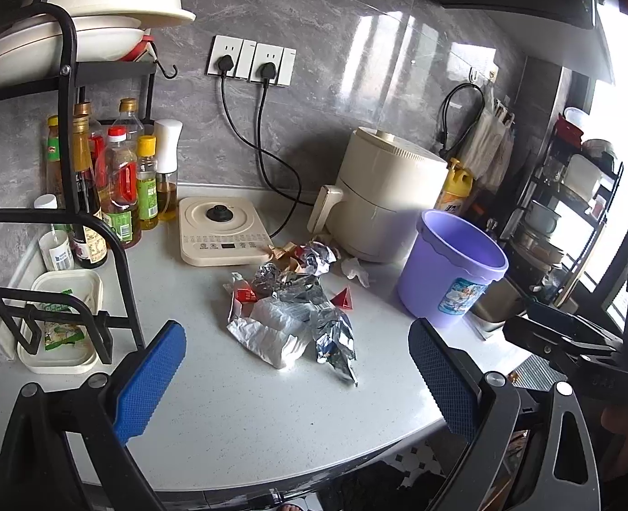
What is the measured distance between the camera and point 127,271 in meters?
0.215

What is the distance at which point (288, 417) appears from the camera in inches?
11.51

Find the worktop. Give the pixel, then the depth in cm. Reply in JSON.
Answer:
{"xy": [228, 417], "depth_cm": 27.0}

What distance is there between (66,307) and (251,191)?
0.483 m

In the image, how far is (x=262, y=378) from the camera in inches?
12.87

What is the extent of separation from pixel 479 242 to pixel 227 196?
57.1cm

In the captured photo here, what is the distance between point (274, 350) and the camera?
0.345m

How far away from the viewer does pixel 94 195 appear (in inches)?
12.77

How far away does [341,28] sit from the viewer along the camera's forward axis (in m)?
0.471

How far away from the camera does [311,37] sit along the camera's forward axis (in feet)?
1.537

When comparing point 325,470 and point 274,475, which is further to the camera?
point 325,470

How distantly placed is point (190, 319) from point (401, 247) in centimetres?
45.3

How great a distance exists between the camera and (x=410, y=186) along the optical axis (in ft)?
1.666

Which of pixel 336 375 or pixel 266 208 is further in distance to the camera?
pixel 266 208

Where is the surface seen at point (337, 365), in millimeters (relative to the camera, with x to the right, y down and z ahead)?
(34, 150, 366)

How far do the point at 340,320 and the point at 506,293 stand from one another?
0.700m

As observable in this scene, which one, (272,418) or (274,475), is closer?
(274,475)

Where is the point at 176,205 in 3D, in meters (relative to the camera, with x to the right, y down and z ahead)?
(-0.295, -0.105, 0.546)
